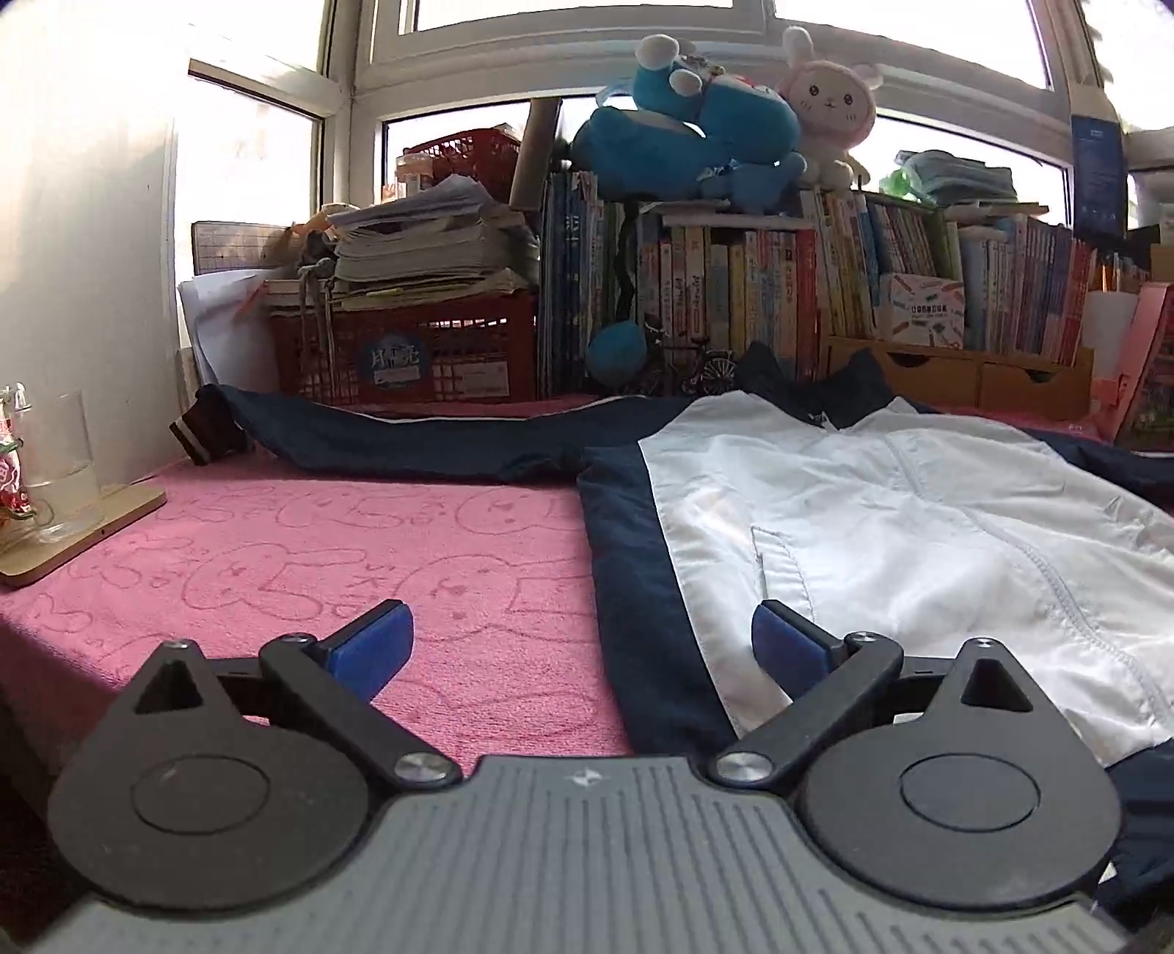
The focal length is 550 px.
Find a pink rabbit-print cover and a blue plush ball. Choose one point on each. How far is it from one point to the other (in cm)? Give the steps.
Pink rabbit-print cover: pixel (254, 551), depth ~ 27.8 cm
Blue plush ball: pixel (617, 352), depth ~ 61.9 cm
Offset in the image plane ~ 29.5 cm
Depth offset = 61.9 - 27.8 = 34.1 cm
Distance = sqrt(offset in the image plane**2 + depth offset**2) = sqrt(29.5**2 + 34.1**2) = 45.1 cm
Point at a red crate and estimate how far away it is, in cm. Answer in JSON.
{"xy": [462, 349], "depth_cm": 64.8}
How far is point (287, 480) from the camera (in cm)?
40.0
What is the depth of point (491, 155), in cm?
59.8
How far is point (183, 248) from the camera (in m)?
0.486
